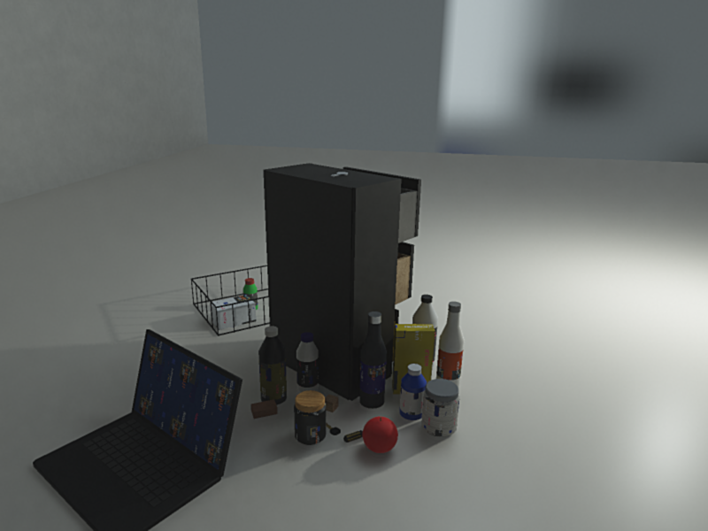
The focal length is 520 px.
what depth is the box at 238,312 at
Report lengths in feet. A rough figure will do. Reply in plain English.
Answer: I'd estimate 5 ft.
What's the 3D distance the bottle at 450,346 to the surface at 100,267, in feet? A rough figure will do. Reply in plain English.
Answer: Around 5 ft.
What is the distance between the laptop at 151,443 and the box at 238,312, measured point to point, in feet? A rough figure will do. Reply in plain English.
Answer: I'd say 2 ft.
